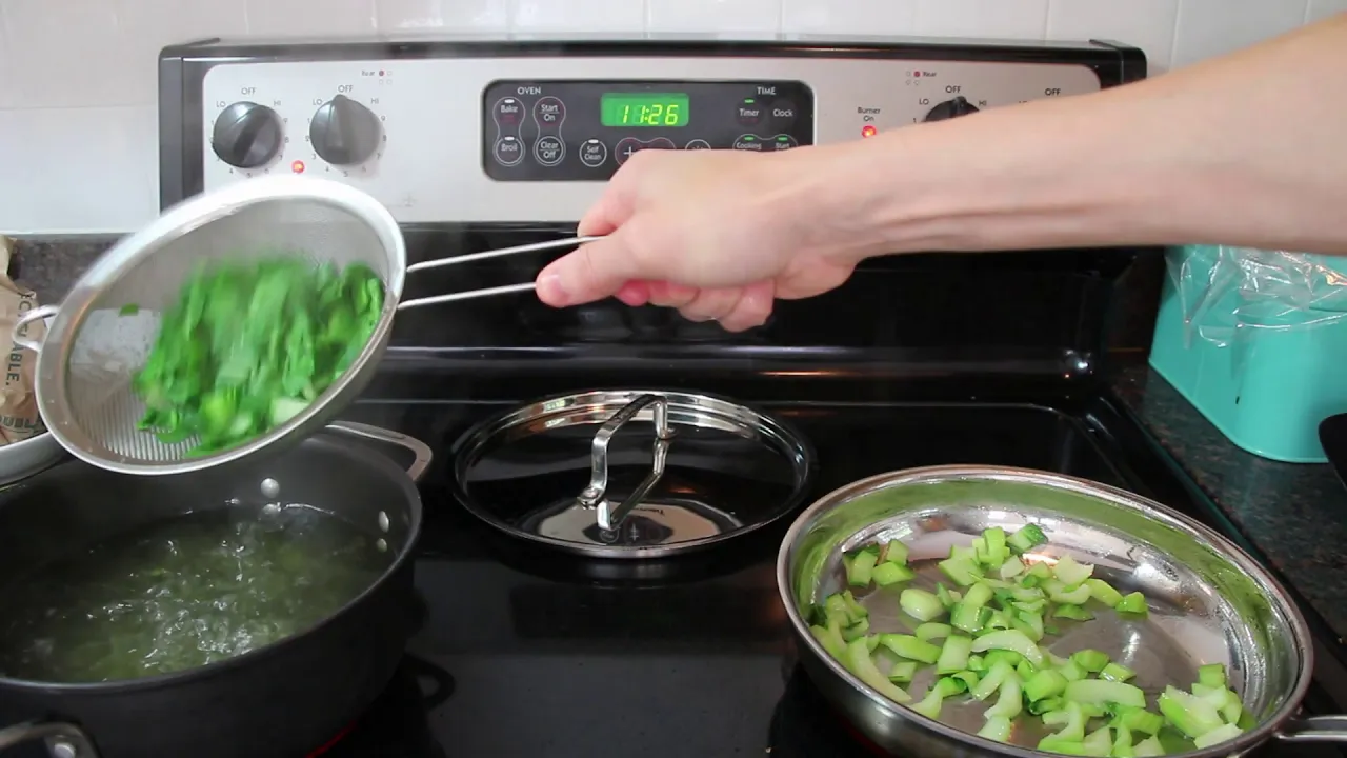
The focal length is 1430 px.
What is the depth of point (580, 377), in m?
1.10
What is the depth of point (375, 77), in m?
0.99
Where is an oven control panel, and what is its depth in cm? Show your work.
Pixel: (561, 119)
Endpoints: (191, 139), (1100, 85)
Span in pixels = sqrt((1100 - 191)^2 + (139 - 85)^2) = 911 px
Real span: about 63.1 cm
Distance = focal length * real span / span in pixels = 1430 * 63.1 / 911 = 99.0 cm
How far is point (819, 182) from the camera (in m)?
0.78
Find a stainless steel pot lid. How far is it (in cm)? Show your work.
Pixel: (631, 471)
Endpoints: (455, 471), (812, 469)
Span in pixels = sqrt((812 - 455)^2 + (471 - 469)^2) = 357 px
Real span: about 24.8 cm
Distance = focal length * real span / span in pixels = 1430 * 24.8 / 357 = 99.3 cm
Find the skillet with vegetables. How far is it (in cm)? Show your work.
Pixel: (1013, 651)
Endpoints: (843, 590), (1244, 727)
Span in pixels = sqrt((1244 - 843)^2 + (727 - 590)^2) = 424 px
Real span: about 23.8 cm
Distance = focal length * real span / span in pixels = 1430 * 23.8 / 424 = 80.3 cm
